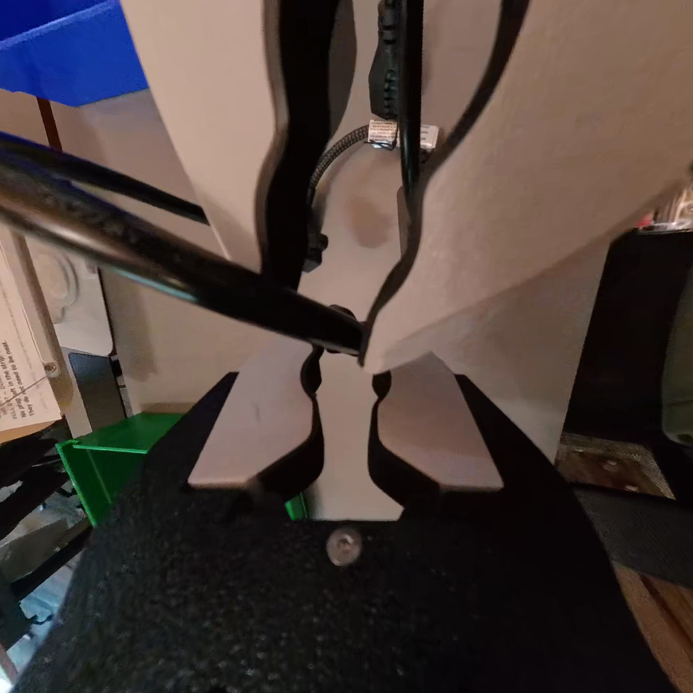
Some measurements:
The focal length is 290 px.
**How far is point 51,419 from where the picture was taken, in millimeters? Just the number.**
330

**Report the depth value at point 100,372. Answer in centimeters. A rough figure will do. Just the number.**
46

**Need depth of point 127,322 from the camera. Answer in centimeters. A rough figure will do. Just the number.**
41

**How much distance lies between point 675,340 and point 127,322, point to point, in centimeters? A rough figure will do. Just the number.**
61

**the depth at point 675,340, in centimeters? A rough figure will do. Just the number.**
25

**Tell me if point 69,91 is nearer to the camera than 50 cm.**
yep

